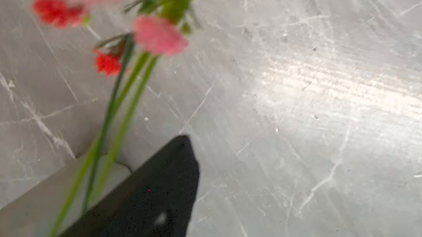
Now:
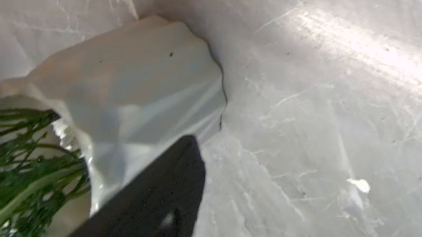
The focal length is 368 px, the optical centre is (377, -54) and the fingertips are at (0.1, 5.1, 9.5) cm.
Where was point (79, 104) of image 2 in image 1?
out of view
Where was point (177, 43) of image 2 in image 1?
[103, 175]
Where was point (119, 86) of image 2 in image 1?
[42, 232]
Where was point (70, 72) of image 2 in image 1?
[0, 231]
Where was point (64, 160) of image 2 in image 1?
out of view
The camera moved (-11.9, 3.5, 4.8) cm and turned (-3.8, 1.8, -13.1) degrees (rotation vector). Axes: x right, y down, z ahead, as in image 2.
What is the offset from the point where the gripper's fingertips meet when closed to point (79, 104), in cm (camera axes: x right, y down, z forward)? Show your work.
Match in image 1: out of view, so can't triangulate
Estimated depth ≈ 16.6 cm
Right of the camera ≈ -13.4 cm
Down from the camera ≈ 6.7 cm
From the fingertips = (right, down, depth) - fingertips = (-13.4, 6.7, 16.6) - (0.1, 5.1, 9.5) = (-13.5, 1.6, 7.1) cm
Between the fingers? no
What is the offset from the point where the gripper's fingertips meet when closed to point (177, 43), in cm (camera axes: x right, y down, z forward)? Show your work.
Match in image 1: (103, 175)
Lens distortion: small
Without the rotation = (103, 175) rotated by (3.8, -1.8, 13.1) degrees = (52, 80)
Shift in x = 52 - 177 = -125 px
Pixels from centre = 52 - 377 = -325 px
Depth = (focal length * move right - pixels from centre * move ahead) / shift = (368 * (-11.9) - (-325) * 4.8) / (-125) = (-4379.2 - (-1560)) / (-125) = -2819.2 / (-125) = 22.6 cm
Right of the camera ≈ -12.3 cm
Down from the camera ≈ 5.5 cm
From the fingertips = (right, down, depth) - fingertips = (-12.3, 5.5, 22.6) - (0.1, 5.1, 9.5) = (-12.4, 0.4, 13.1) cm
Between the fingers? no
